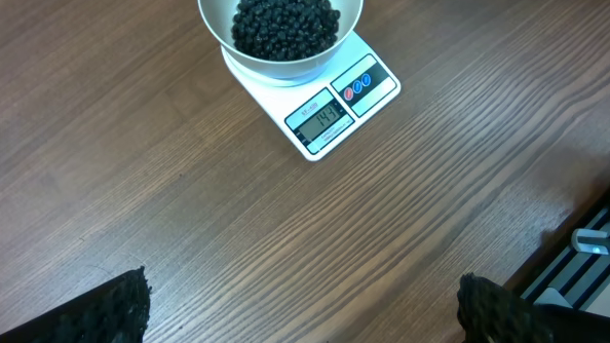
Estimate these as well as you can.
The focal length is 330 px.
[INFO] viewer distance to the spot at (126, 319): 8.6 cm
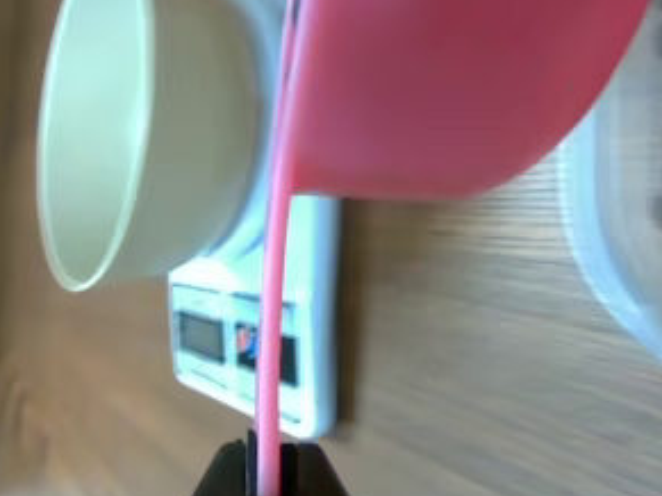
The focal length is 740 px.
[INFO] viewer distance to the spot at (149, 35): 27.8 cm
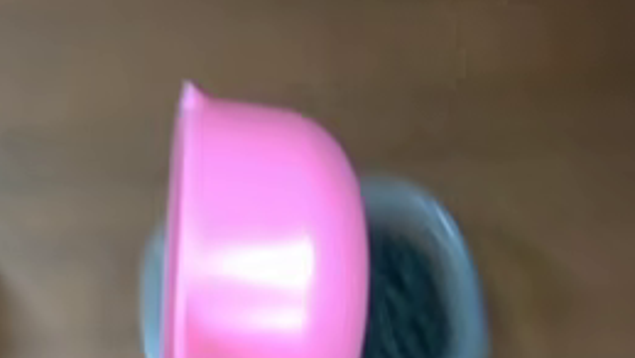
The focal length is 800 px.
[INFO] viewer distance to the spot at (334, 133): 50.3 cm
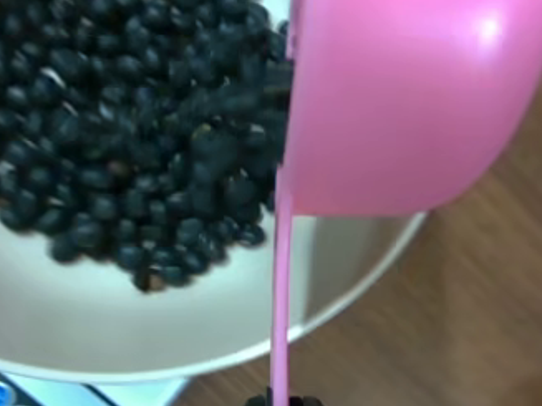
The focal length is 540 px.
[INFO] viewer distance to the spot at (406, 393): 23.0 cm
